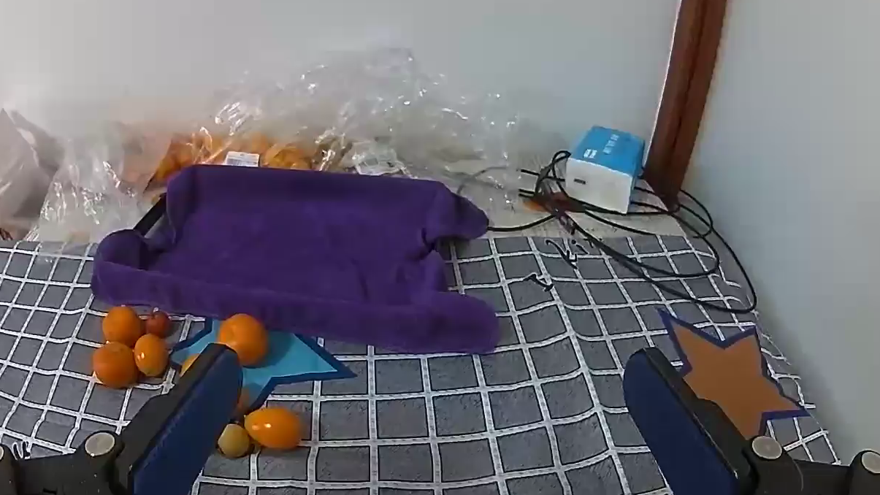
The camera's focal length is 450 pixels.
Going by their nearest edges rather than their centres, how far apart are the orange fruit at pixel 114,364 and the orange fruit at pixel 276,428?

116 mm.

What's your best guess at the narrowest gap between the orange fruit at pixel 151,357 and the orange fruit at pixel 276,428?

99 mm.

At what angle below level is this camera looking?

39°.

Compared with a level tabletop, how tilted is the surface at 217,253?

1°.

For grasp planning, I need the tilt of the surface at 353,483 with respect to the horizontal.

0°.

